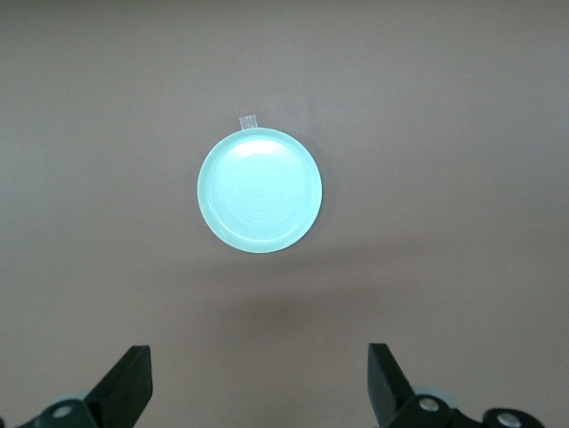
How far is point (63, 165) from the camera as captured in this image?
563mm

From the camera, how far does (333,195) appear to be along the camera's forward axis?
0.56 metres

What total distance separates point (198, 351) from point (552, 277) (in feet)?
1.84

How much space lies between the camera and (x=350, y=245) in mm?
563

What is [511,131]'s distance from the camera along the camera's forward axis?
541 millimetres

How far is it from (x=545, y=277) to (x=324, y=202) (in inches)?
14.07

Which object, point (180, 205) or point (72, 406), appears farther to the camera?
point (180, 205)

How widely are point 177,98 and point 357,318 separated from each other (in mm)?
433

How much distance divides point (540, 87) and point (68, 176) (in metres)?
0.72

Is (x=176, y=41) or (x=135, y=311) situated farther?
(x=135, y=311)

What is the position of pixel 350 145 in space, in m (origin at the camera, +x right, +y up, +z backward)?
(0.099, 0.101, -0.550)

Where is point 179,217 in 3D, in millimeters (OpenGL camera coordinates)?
(-162, -5, -566)

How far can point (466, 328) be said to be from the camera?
568 millimetres

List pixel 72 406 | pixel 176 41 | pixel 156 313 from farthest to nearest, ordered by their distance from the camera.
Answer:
pixel 156 313 → pixel 176 41 → pixel 72 406

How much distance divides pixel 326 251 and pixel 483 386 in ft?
1.07

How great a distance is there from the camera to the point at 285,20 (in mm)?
536

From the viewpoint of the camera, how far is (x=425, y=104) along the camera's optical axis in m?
0.54

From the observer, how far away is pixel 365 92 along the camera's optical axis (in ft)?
1.78

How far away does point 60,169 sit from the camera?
0.56 m

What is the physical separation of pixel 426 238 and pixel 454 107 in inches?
7.76

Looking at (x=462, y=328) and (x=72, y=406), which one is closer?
(x=72, y=406)

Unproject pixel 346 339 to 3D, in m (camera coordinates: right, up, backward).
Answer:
(0.096, -0.195, -0.574)

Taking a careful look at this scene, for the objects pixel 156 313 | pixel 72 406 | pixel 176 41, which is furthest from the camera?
pixel 156 313
